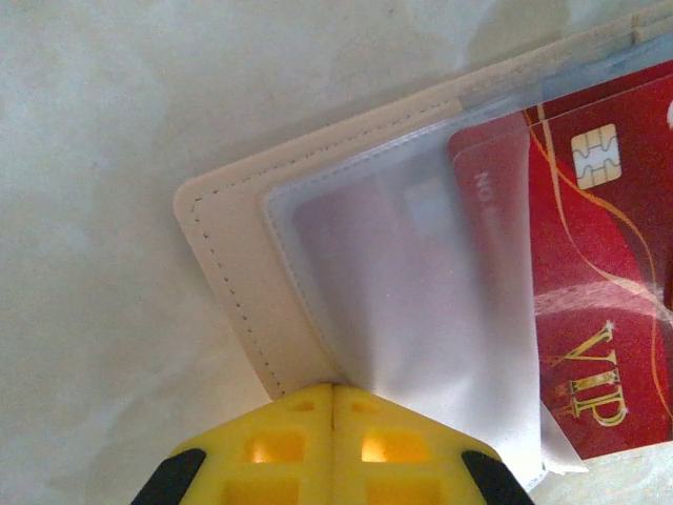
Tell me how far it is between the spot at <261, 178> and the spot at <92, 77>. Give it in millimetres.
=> 32
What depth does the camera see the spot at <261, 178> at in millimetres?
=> 77
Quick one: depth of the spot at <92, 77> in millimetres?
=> 67
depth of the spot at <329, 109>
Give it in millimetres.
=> 79
